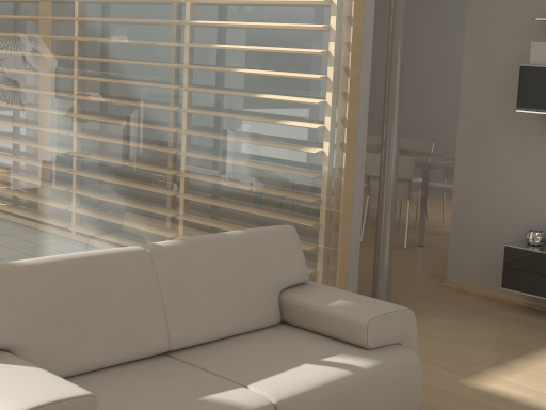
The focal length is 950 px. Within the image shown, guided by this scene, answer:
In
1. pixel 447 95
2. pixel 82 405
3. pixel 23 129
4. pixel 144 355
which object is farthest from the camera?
pixel 447 95

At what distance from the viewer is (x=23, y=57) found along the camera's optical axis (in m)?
4.26

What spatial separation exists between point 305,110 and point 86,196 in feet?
5.10

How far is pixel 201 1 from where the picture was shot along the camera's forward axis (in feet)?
16.1

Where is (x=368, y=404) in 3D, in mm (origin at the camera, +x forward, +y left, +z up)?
(3793, -385, -800)

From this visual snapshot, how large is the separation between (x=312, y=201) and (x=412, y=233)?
11.3ft

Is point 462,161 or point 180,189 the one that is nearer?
point 180,189

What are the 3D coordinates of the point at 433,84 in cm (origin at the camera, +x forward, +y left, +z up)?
(1151, -197, 148)

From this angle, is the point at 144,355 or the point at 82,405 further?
the point at 144,355

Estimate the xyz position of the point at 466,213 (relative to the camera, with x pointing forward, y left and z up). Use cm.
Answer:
(683, -141, -6)

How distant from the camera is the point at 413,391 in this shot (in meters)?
4.03

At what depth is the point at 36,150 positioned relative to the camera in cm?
438

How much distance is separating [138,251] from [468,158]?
355 centimetres

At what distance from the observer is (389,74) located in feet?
20.0

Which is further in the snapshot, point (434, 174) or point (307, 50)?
point (434, 174)

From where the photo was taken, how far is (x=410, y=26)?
38.4 ft

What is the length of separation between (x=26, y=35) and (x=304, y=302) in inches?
67.2

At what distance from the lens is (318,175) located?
575cm

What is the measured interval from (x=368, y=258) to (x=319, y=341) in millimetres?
3744

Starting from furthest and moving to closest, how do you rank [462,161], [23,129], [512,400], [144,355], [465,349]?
1. [462,161]
2. [465,349]
3. [512,400]
4. [23,129]
5. [144,355]

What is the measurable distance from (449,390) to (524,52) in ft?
8.80

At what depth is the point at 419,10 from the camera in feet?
38.0

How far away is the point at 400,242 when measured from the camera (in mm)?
8524
